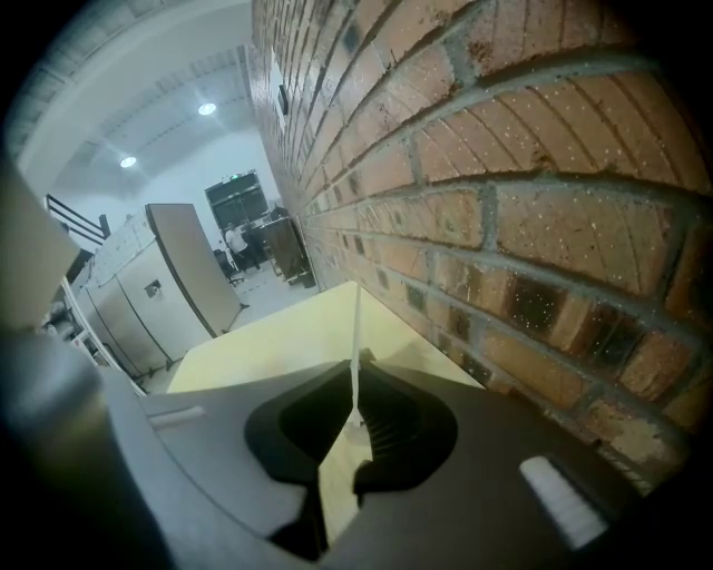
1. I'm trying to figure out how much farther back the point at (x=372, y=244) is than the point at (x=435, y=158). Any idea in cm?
How much farther the point at (x=372, y=244) is than the point at (x=435, y=158) from the camera: 19.0 centimeters.
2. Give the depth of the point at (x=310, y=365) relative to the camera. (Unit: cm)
The camera is separated from the point at (x=310, y=365) by 27.4 centimeters.
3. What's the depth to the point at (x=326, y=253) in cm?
The z-distance from the camera to the point at (x=326, y=253) is 81.6 centimeters.
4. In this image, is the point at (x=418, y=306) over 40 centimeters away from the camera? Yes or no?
no
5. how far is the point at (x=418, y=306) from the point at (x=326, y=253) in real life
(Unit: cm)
The straight-line distance between the point at (x=326, y=253) and the point at (x=418, y=306) is 63.8 centimeters.
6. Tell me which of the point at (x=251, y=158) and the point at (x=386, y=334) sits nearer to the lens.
Of the point at (x=251, y=158) and the point at (x=386, y=334), the one in front from the camera's view is the point at (x=386, y=334).
